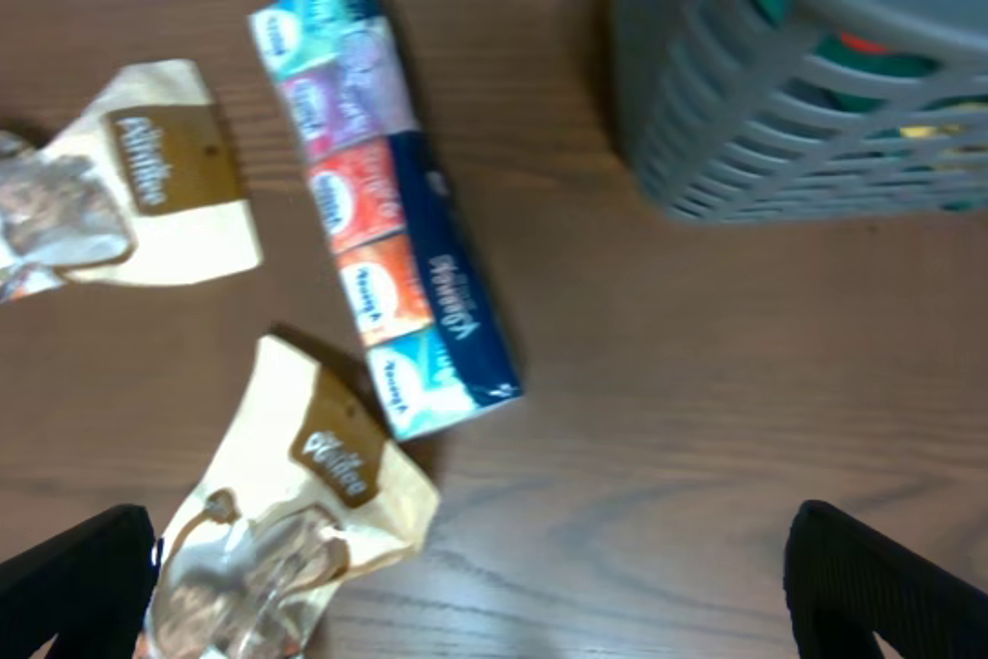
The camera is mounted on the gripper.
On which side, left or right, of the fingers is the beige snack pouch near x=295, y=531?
left
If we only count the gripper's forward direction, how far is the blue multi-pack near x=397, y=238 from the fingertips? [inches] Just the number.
9.3
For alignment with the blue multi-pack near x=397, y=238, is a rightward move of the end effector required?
no
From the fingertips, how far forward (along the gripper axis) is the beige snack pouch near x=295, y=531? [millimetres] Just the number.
185
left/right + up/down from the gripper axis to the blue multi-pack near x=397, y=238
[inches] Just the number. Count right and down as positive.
(-0.8, 0.9)
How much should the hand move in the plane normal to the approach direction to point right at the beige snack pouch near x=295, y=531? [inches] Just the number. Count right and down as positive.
(-3.2, 7.2)
